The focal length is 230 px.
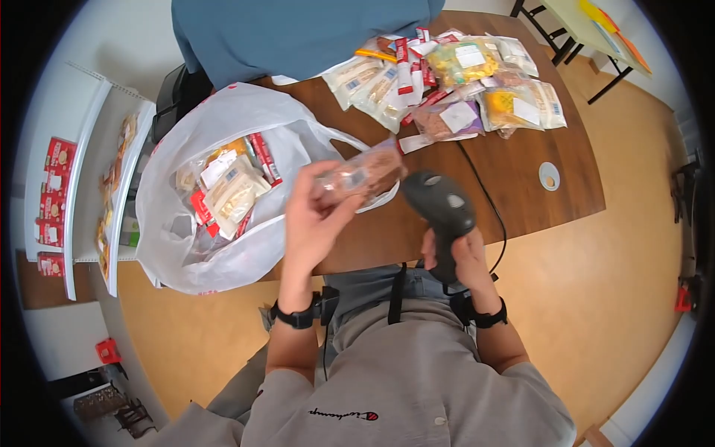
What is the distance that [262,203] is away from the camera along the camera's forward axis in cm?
39.9

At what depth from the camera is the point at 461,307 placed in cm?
36.5

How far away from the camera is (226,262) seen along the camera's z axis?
38.5 cm

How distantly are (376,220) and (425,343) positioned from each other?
0.220m

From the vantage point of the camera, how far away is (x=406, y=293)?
47.4 cm

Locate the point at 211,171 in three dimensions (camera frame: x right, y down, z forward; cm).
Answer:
(-28.9, -9.7, 36.7)

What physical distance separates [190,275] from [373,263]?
14.04 inches

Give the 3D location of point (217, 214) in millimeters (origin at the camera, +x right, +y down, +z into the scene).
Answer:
(-256, -13, 350)

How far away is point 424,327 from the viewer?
35.7cm

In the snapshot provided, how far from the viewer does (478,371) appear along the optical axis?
0.771ft

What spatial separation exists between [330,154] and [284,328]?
1.025 feet

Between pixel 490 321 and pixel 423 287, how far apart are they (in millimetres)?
176

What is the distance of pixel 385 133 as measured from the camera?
384mm

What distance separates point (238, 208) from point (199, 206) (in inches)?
4.67

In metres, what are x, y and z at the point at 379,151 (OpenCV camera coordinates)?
(0.023, -0.088, 0.277)

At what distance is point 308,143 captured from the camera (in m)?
0.398

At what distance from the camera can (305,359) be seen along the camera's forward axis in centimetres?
34.9
